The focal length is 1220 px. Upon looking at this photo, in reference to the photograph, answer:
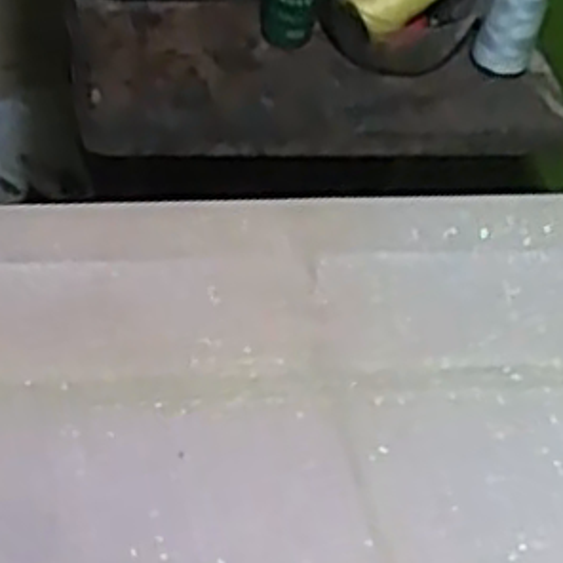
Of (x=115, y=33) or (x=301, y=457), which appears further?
(x=115, y=33)

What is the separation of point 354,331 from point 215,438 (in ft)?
0.407

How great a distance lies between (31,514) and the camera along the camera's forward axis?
26.30 inches

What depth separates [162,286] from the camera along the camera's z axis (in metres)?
0.801

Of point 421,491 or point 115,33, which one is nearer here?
point 421,491

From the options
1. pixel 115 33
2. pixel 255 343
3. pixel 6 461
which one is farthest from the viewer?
pixel 115 33

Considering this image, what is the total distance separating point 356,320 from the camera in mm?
804

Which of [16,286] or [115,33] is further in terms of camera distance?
[115,33]

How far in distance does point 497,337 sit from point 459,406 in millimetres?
65

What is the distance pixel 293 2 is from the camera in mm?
994

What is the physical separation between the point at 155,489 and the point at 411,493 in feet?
0.503

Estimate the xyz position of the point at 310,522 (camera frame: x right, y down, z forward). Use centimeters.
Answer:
(1.7, 14.0, 70.9)

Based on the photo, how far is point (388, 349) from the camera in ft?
2.603

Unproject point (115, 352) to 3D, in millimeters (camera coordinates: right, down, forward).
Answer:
(-104, 45, 758)

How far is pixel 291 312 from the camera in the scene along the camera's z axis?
801mm

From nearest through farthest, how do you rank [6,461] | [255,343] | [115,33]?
[6,461] < [255,343] < [115,33]

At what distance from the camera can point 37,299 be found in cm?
77.8

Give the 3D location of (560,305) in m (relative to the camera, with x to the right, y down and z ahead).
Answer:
(0.185, 0.017, 0.840)

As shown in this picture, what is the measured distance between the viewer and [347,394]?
76.9 centimetres

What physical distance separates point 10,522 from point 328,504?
187 millimetres

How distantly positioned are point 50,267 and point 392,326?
22.8 cm

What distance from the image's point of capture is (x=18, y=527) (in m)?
0.661

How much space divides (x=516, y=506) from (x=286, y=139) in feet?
1.181
